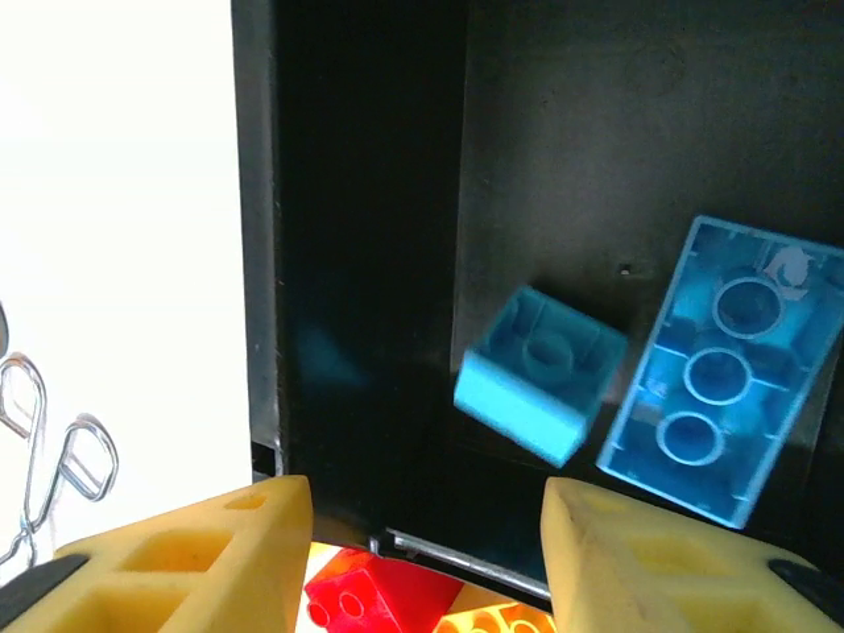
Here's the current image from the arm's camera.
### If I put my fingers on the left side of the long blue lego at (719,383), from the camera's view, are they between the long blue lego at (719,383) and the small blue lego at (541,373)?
yes

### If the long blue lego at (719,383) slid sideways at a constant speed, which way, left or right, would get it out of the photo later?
left

